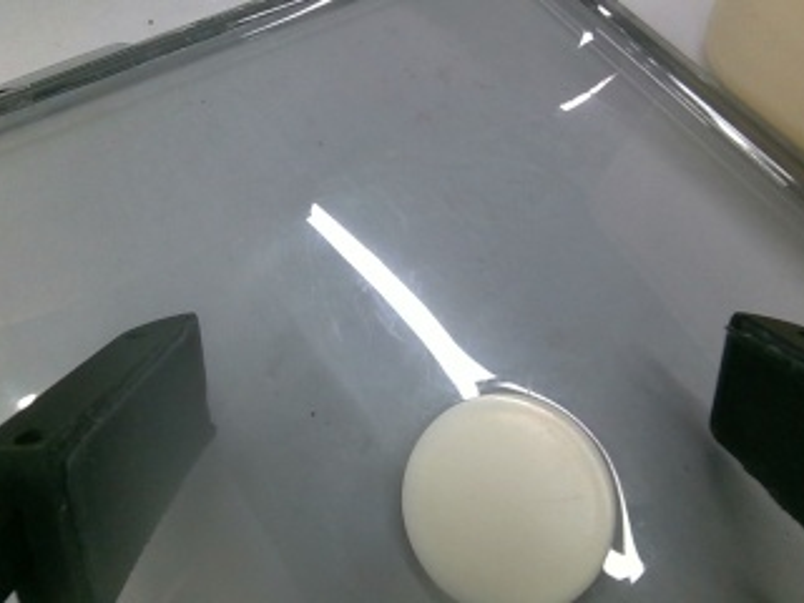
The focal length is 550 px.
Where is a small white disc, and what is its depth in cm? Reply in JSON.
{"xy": [506, 501], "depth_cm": 8.9}
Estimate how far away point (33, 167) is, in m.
0.138
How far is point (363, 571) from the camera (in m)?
0.091
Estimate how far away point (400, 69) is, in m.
0.149
